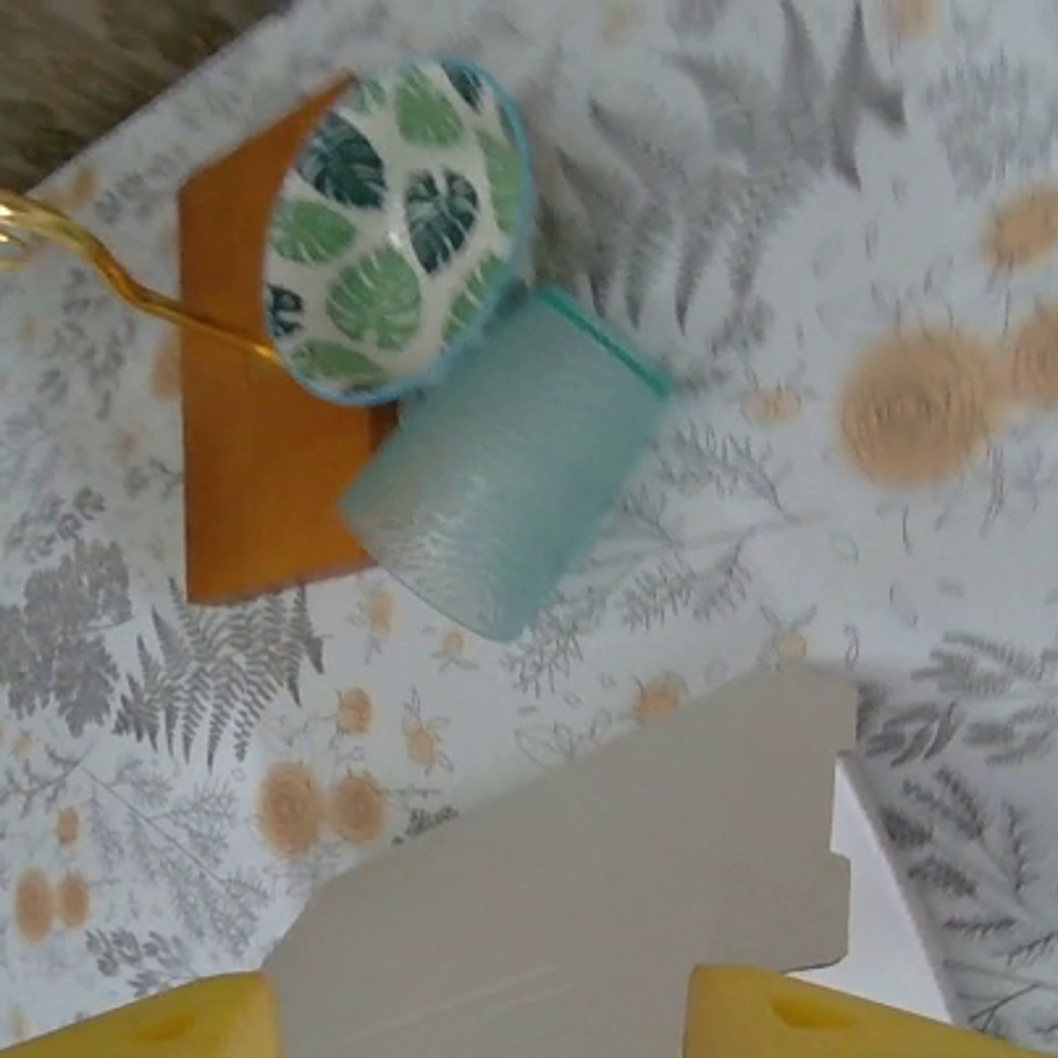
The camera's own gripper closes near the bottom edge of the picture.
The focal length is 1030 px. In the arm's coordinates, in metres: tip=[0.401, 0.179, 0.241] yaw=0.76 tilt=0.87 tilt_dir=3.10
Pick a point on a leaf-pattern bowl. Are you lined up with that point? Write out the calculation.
Leaf-pattern bowl: at (400, 224)
Where the gripper would land if lowered vertically: (1021, 852)
Gap right in the picture ≈ -0.198 m
Gap up in the picture ≈ 0.240 m
Picture right, in the arm's axes = (cos(yaw), sin(yaw)) = (cos(0.76), sin(0.76)) = (0.725, 0.689)
Picture up, in the arm's axes = (-sin(yaw), cos(yaw)) = (-0.689, 0.725)
Move = gap right × picture right + gap up × picture up = -0.198 × (0.725, 0.689) + 0.240 × (-0.689, 0.725) = (-0.309, 0.038) m
Goal = tip + move = (0.401, 0.179) + (-0.309, 0.038) = (0.092, 0.217) m
Distance to move = √((-0.309)² + 0.038²) = 0.311 m
Lined up (within 0.02 m)? 0.311 ≥ 0.02, so no
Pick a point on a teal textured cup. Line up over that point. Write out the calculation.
Teal textured cup: at (481, 500)
Where the gripper would land if lowered vertically: (1021, 852)
Gap right in the picture ≈ -0.126 m
Gap up in the picture ≈ 0.105 m
Picture right, in the arm's axes = (cos(yaw), sin(yaw)) = (cos(0.76), sin(0.76)) = (0.725, 0.689)
Picture up, in the arm's axes = (-sin(yaw), cos(yaw)) = (-0.689, 0.725)
Move = gap right × picture right + gap up × picture up = -0.126 × (0.725, 0.689) + 0.105 × (-0.689, 0.725) = (-0.164, -0.011) m
Goal = tip + move = (0.401, 0.179) + (-0.164, -0.011) = (0.237, 0.168) m
Distance to move = √((-0.164)² + (-0.011)²) = 0.164 m
Lined up before moving (within 0.02 m)? 0.164 ≥ 0.02, so no
